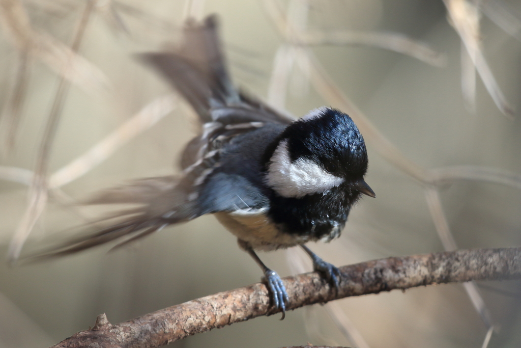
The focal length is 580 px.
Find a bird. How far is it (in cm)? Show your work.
Pixel: (241, 168)
Endpoints: (95, 194), (374, 194)
Size in the image = 374 − 95 = 279 px
Real size ≈ 7.0 cm
Distance = focal length × real size / size in the image = 580 × 7.0 / 279 = 14.6 cm
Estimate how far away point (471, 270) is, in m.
0.136
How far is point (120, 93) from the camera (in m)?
0.224
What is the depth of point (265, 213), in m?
0.146
